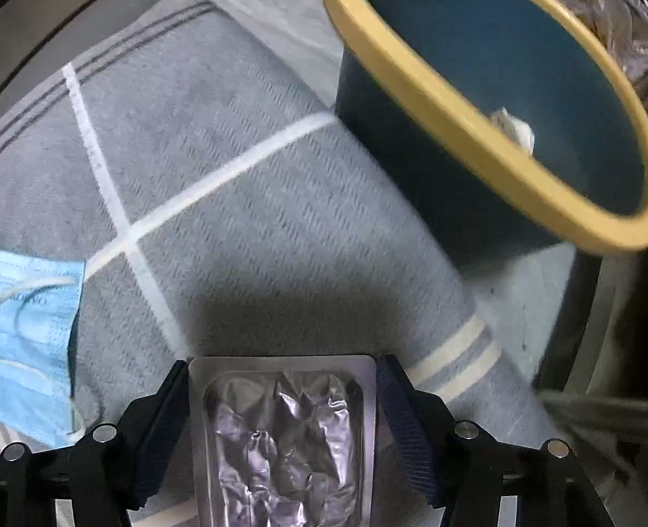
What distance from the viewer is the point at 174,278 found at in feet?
0.439

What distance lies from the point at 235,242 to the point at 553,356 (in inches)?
17.78

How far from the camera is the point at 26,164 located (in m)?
0.137

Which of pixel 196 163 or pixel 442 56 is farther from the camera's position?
pixel 442 56

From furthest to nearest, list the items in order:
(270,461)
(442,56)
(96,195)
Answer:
(442,56)
(96,195)
(270,461)

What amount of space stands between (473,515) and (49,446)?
18.0 cm

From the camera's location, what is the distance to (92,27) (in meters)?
0.369

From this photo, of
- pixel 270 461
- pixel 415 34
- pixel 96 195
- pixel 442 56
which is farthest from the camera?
pixel 442 56

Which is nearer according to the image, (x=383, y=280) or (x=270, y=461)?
(x=270, y=461)

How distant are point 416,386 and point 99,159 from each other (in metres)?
0.188

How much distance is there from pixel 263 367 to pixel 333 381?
0.090 ft

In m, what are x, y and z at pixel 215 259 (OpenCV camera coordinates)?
(-0.045, -0.002, 0.137)

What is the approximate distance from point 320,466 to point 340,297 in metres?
0.069

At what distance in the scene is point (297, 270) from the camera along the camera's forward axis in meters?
0.139

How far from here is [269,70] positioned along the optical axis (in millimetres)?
160

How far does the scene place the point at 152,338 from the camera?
0.418 ft

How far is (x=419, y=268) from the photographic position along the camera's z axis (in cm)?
14.4

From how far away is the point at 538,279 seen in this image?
40.6 cm

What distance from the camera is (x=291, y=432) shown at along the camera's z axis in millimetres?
117

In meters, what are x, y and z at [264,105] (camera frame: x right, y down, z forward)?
(-0.028, -0.079, 0.155)

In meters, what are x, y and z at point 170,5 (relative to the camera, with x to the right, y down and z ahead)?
(-0.100, -0.185, 0.168)

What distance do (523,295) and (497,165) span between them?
1.170 ft

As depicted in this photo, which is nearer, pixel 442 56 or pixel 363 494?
pixel 363 494
